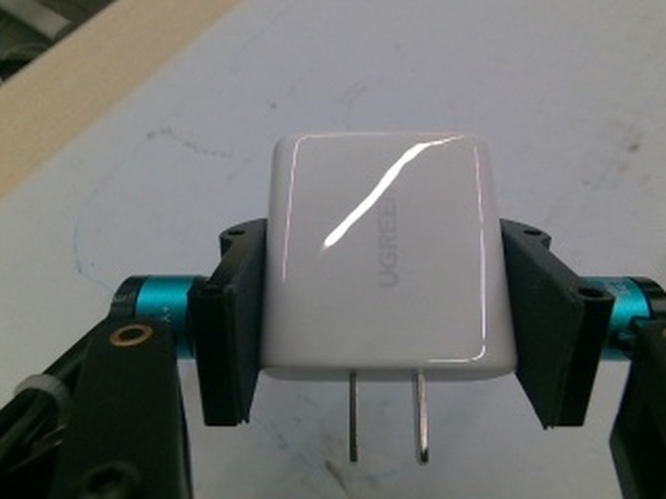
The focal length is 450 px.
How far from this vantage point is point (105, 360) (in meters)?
0.065

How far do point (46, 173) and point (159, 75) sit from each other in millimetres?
74

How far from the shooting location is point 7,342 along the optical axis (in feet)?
0.588

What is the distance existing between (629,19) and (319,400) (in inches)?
9.39

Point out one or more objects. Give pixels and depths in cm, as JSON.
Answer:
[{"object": "white charger", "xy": [381, 267], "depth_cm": 9.3}]

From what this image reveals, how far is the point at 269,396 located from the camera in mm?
162

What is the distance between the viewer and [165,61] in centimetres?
24.4

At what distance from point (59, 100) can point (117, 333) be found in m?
0.235

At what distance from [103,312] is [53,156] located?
9.0cm

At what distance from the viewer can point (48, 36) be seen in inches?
46.49

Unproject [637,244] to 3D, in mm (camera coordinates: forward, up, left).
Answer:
(175, 2, -120)

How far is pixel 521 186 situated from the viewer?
0.622 feet

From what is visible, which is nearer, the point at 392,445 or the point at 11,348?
the point at 392,445

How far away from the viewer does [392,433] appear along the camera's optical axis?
15.3cm

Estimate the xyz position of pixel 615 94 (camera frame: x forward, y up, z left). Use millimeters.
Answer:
(206, 72, -131)

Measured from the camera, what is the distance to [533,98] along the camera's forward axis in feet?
0.683

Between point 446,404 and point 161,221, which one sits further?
point 161,221

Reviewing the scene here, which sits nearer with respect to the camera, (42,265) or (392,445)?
(392,445)
